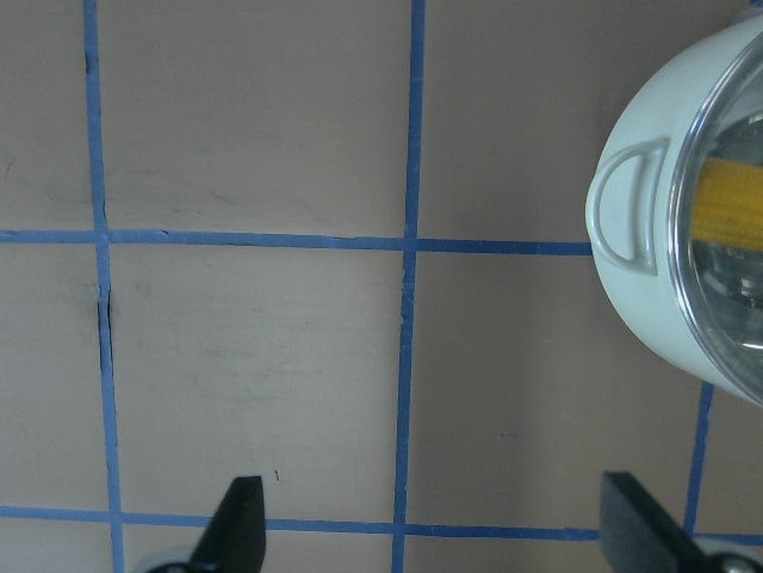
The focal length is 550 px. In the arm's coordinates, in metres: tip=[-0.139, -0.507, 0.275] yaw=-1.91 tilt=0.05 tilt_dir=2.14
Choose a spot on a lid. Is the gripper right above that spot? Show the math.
Lid: at (717, 188)
Spot straight below the gripper: (411, 311)
Offset right in the picture ~ 0.179 m
Offset up in the picture ~ 0.091 m
Picture right, in the arm's axes = (cos(yaw), sin(yaw)) = (cos(-1.91), sin(-1.91)) = (-0.333, -0.943)
Picture up, in the arm's axes = (-sin(yaw), cos(yaw)) = (0.943, -0.333)
Move = offset right * picture right + offset up * picture up = 0.179 * (-0.333, -0.943) + 0.091 * (0.943, -0.333) = (0.026, -0.199) m
New position = tip + move = (-0.139, -0.507) + (0.026, -0.199) = (-0.113, -0.706) m
Length of the move = sqrt(0.026**2 + (-0.199)**2) = 0.201 m
Lined up (within 0.02 m)? 0.201 >= 0.02, so no
